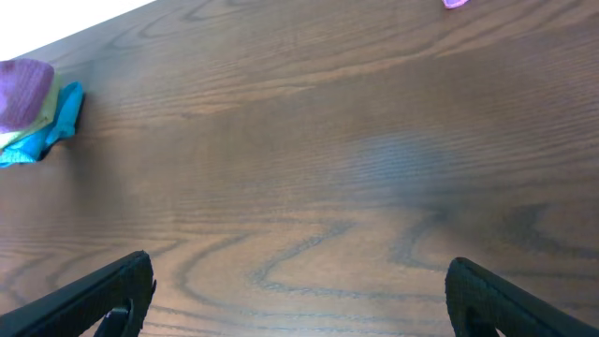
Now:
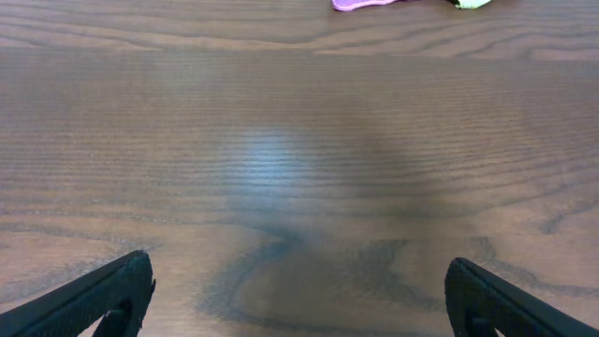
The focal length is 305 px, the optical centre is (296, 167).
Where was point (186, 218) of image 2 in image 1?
[366, 205]
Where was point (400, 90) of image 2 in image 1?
[525, 71]
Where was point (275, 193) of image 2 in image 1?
[426, 179]
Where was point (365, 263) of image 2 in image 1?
[509, 224]
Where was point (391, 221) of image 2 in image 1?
[529, 190]
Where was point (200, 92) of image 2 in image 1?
[352, 112]
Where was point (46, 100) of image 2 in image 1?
[258, 140]
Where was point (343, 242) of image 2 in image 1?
[487, 210]
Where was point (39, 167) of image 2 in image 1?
[269, 183]
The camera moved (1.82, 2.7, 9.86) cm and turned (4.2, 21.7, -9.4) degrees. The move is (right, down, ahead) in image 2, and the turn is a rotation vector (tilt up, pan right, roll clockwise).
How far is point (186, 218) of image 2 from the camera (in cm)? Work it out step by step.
In image 1: (366, 205)
Lens distortion: small
With the camera's turn undone = (366, 205) rotated by (-4.2, -21.7, 9.4) degrees = (240, 229)
Disparity in x = 240 - 186 = 54 px
Pixels from centre = 240 - 296 = -56 px
Depth = (focal length * move right - pixels from centre * move ahead) / disparity = (305 * 1.82 - (-56) * 9.86) / 54 = (555.1 - (-552.16)) / 54 = 1107.26 / 54 = 20.5 cm
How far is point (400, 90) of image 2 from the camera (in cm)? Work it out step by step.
In image 1: (525, 71)
Lens distortion: small
With the camera's turn undone = (525, 71) rotated by (-4.2, -21.7, 9.4) degrees = (385, 132)
Disparity in y = 132 - 90 = 42 px
Pixels from centre = 132 - 167 = -35 px
Depth = (focal length * move down - pixels from centre * move ahead) / disparity = (305 * 2.7 - (-35) * 9.86) / 42 = (823.5 - (-345.1)) / 42 = 1168.6 / 42 = 27.8 cm
